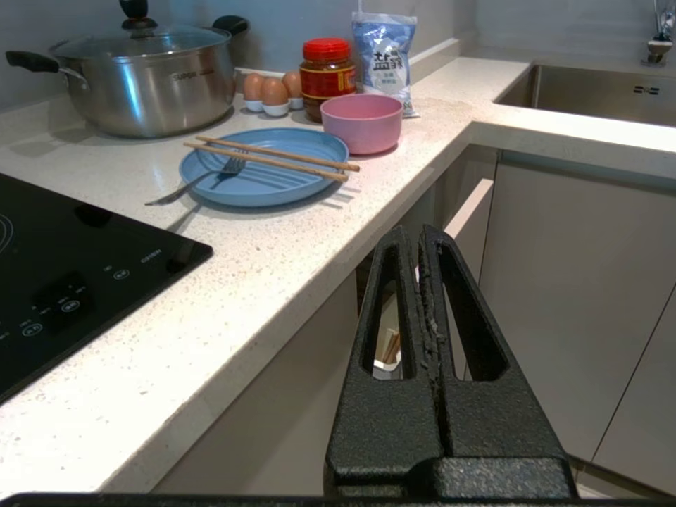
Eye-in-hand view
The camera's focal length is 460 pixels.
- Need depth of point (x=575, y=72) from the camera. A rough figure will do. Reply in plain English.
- Around 103 centimeters.
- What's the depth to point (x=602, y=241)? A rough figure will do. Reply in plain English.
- 73 centimeters.
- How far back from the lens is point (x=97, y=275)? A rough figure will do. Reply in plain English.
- It's 41 centimeters away.
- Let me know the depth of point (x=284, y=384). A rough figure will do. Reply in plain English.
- I'd say 46 centimeters.
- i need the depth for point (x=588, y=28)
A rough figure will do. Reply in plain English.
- It's 107 centimeters away.
